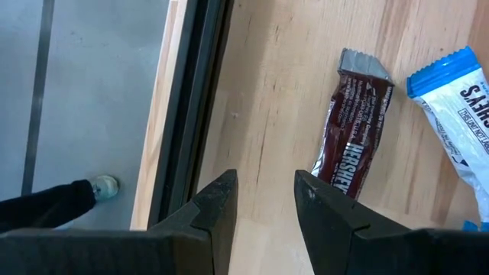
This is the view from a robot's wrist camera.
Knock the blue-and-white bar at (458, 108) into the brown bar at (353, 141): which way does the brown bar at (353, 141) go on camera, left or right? left
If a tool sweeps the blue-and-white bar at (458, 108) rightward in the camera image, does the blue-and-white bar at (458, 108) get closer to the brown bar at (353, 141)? no
